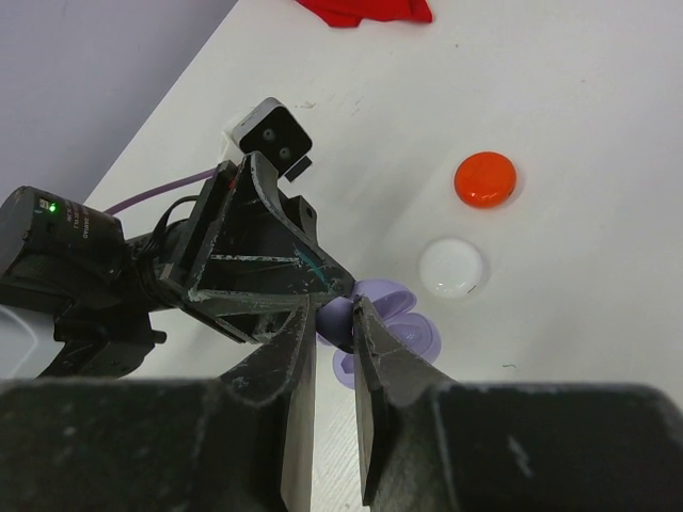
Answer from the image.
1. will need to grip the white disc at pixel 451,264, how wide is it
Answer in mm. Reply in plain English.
Something like 51 mm.
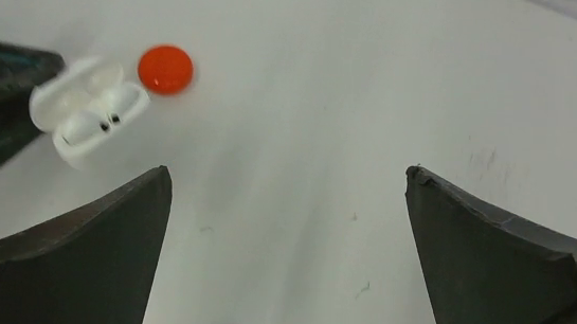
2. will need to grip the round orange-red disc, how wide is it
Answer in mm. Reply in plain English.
Something like 48 mm.
